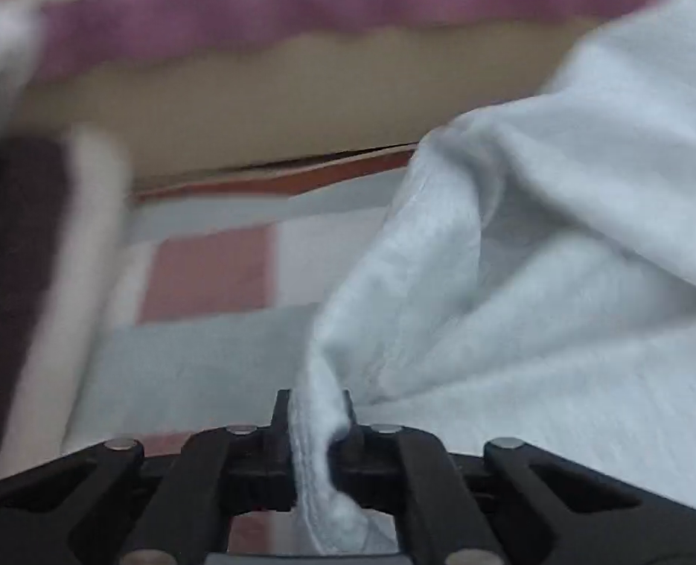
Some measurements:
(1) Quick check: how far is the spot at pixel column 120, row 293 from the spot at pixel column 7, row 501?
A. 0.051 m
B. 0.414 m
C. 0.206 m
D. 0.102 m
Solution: C
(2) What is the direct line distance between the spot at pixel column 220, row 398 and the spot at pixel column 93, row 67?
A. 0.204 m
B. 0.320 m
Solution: A
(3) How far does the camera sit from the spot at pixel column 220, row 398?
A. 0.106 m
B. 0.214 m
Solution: B
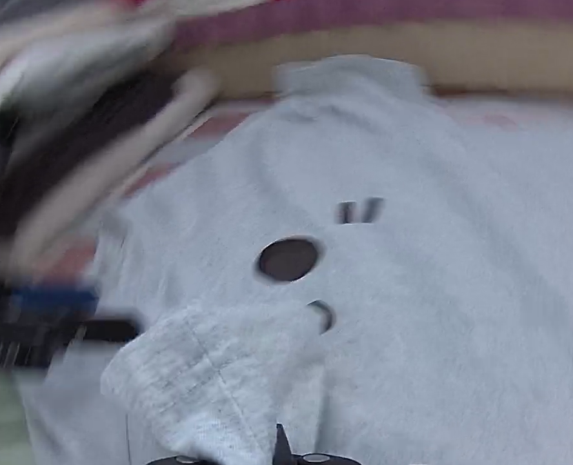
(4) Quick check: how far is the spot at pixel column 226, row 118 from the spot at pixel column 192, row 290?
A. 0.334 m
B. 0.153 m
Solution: A
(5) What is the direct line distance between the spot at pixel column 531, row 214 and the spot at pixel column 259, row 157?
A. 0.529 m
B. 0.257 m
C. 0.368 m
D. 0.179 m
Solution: B
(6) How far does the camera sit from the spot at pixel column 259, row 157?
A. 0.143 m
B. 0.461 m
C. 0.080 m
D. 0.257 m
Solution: B
